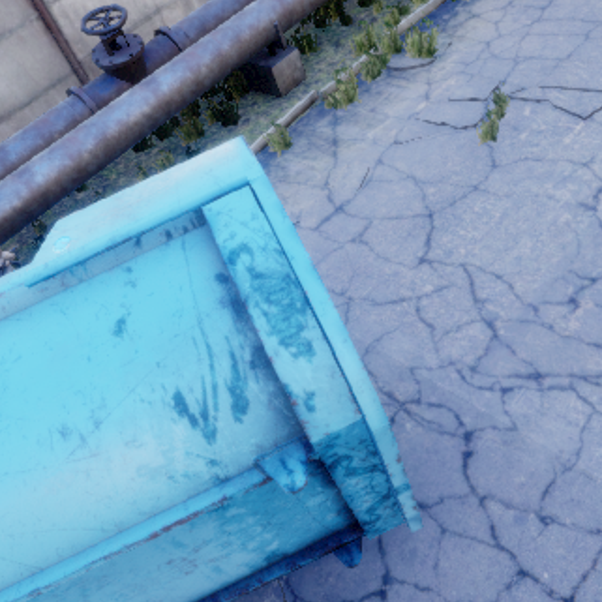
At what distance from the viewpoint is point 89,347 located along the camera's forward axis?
2871 mm

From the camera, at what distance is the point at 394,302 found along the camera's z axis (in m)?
5.93

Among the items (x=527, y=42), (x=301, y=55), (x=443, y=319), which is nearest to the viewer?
(x=443, y=319)

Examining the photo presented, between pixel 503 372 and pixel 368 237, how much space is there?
2.26 metres

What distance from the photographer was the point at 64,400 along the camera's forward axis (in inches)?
111

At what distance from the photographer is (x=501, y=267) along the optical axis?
19.1ft

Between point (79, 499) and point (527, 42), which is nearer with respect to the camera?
point (79, 499)

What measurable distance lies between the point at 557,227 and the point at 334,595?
402 centimetres

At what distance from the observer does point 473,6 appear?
368 inches

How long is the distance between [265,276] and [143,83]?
20.0ft

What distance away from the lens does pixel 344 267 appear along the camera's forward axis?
646 centimetres

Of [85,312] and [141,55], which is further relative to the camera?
[141,55]

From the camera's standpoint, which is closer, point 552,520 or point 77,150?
point 552,520

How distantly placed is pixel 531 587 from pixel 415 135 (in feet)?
17.6

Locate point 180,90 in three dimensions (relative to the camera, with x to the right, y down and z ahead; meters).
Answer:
(-1.58, -2.78, 7.98)

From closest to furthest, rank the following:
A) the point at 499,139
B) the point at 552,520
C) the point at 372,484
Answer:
the point at 372,484, the point at 552,520, the point at 499,139

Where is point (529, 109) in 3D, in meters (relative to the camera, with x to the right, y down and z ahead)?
(2.80, -2.33, 7.30)

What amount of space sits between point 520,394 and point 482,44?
5811mm

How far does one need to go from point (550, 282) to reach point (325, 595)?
3375 mm

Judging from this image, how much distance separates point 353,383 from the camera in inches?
104

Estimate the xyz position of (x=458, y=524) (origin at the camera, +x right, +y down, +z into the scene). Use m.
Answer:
(1.16, 1.64, 4.39)

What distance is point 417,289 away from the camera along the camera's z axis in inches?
235

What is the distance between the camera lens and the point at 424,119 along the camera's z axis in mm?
7729
